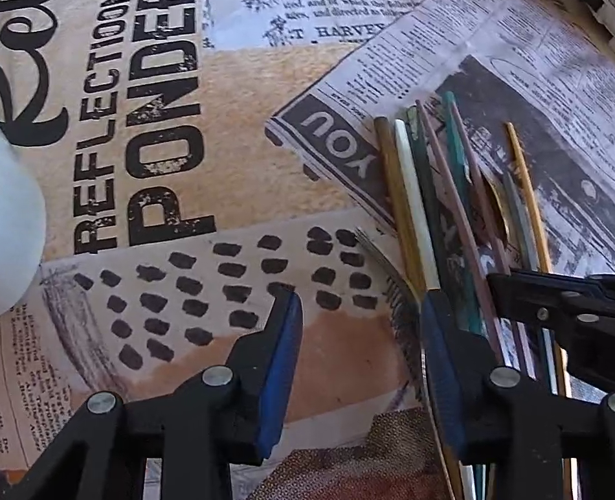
| camera proximity pixel [612, 166] vs pixel [497, 243] | Pixel [497, 243]. |
| closer to camera (pixel [324, 32] vs pixel [409, 389]) | Pixel [409, 389]. |
| nearer the camera, pixel [70, 73] or pixel [434, 421] | Pixel [434, 421]. |
| distance between pixel [434, 421] and pixel [409, 389] | 19 mm. |
| estimated depth of pixel [144, 275] | 164 mm. |
